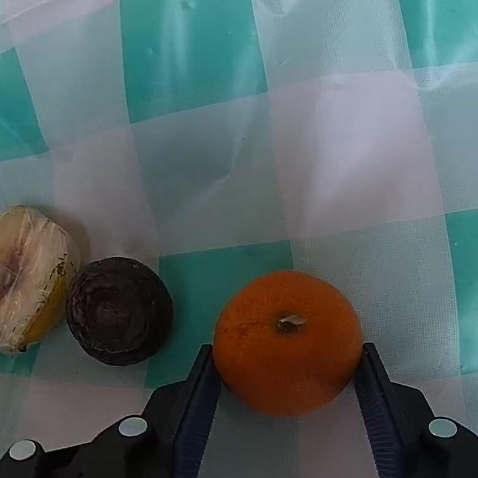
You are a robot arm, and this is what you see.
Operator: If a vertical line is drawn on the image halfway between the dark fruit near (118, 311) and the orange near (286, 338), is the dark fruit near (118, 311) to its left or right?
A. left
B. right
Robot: A.
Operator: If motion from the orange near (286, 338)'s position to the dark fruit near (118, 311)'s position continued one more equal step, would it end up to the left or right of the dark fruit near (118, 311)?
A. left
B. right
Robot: A.
